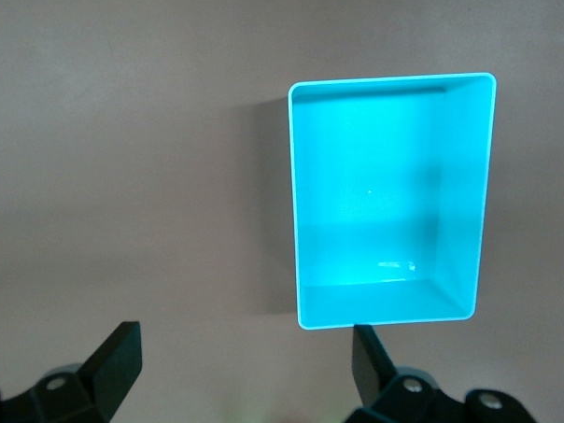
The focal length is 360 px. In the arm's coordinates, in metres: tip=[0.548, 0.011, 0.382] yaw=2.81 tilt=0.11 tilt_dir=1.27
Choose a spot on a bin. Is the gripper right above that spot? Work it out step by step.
Bin: at (482, 199)
Spot straight below the gripper: (262, 191)
Error right in the image ≈ 0.249 m
Error up in the image ≈ 0.003 m
Image right, in the arm's axes = (cos(yaw), sin(yaw)) = (cos(2.81), sin(2.81)) = (-0.946, 0.326)
Image up, in the arm's axes = (-sin(yaw), cos(yaw)) = (-0.326, -0.946)
Move = error right · image right + error up · image up = 0.249 · (-0.946, 0.326) + 0.003 · (-0.326, -0.946) = (-0.237, 0.078) m
Target = tip + move = (0.548, 0.011) + (-0.237, 0.078) = (0.311, 0.089) m
Distance to move = √((-0.237)² + 0.078²) = 0.250 m
Lined up (within 0.02 m)? 0.250 ≥ 0.02, so no
